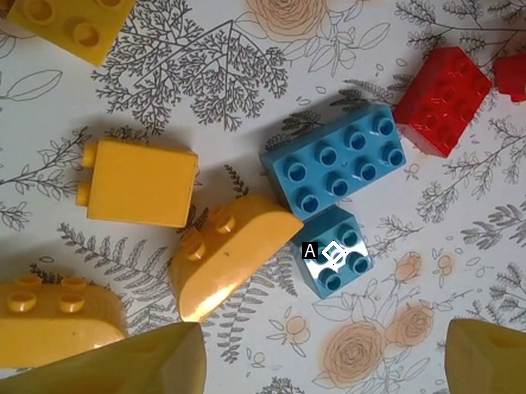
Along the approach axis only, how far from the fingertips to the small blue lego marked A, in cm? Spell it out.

eleven centimetres

